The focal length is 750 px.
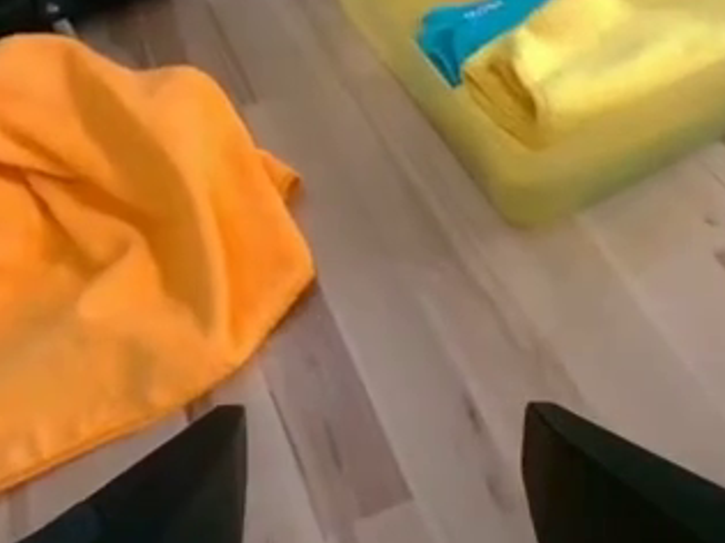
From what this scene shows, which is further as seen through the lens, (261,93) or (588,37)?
(261,93)

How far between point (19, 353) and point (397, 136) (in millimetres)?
243

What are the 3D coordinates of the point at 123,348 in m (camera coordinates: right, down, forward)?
(-0.122, 0.039, 0.372)

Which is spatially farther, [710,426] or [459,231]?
[459,231]

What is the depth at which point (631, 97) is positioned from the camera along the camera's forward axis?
366 millimetres

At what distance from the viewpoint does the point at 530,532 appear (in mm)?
309

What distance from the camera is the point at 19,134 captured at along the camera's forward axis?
1.377ft

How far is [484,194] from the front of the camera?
41.1 centimetres

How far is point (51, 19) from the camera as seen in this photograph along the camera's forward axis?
540 millimetres

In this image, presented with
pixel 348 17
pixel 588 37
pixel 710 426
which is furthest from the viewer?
pixel 348 17

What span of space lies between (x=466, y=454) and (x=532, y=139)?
0.155 meters

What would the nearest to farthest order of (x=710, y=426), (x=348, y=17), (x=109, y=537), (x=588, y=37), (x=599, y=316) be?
(x=109, y=537) < (x=710, y=426) < (x=599, y=316) < (x=588, y=37) < (x=348, y=17)

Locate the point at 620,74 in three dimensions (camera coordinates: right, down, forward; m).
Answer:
(0.122, -0.093, 0.368)

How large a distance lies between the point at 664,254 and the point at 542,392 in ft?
0.311

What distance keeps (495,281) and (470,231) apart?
3.4 centimetres

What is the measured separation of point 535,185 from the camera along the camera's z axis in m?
0.368

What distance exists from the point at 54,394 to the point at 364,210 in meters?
0.192

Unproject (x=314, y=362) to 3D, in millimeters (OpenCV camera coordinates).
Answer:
(-24, 46, 371)

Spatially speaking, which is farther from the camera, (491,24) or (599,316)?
(491,24)

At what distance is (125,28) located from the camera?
0.556 m

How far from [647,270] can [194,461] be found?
325 millimetres

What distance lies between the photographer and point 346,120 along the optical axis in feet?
1.507

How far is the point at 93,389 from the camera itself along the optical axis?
14.58 inches
